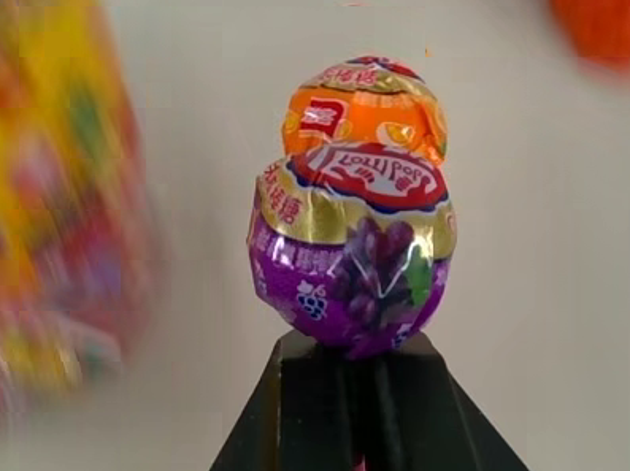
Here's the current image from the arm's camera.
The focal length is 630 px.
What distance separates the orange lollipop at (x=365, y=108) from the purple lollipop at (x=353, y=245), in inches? 1.7 inches
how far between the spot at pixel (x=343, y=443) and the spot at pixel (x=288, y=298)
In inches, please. 0.8 inches
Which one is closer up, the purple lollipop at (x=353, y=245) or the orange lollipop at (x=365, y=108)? the purple lollipop
